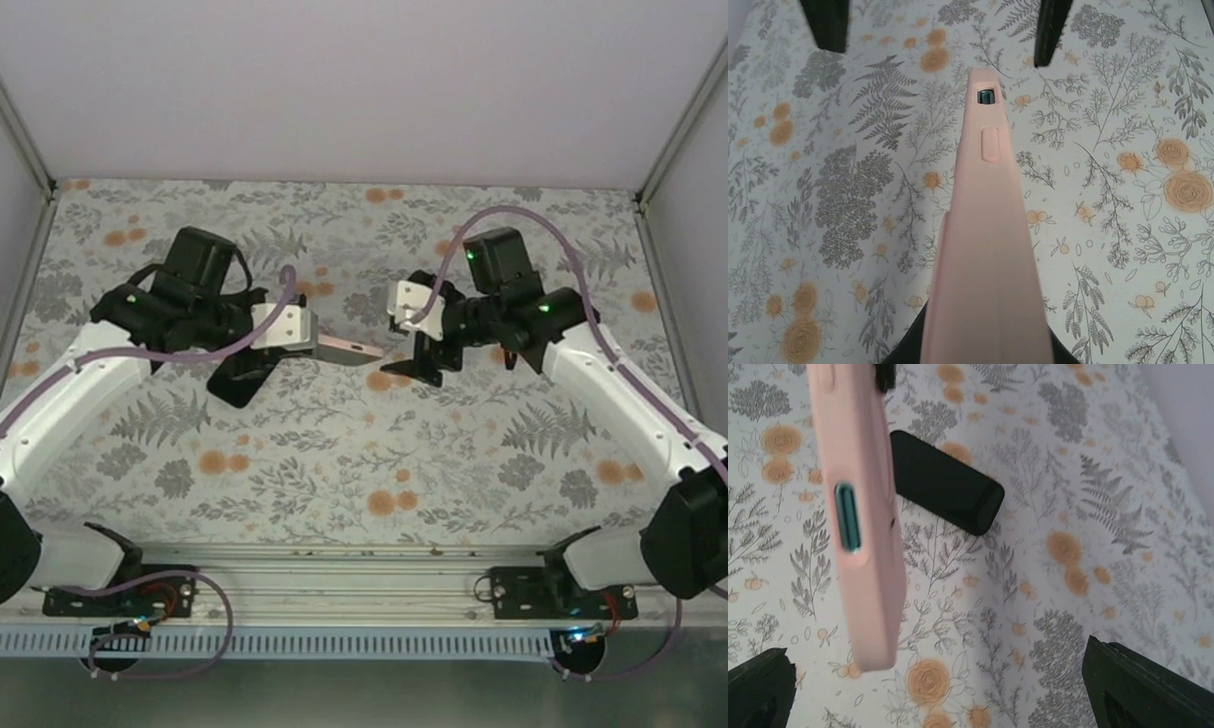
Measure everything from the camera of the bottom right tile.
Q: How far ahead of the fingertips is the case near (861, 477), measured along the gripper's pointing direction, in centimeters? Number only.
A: 1.2
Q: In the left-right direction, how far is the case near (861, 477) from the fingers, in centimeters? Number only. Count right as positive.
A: -2.3
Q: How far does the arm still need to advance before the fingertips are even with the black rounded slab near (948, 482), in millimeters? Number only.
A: 293
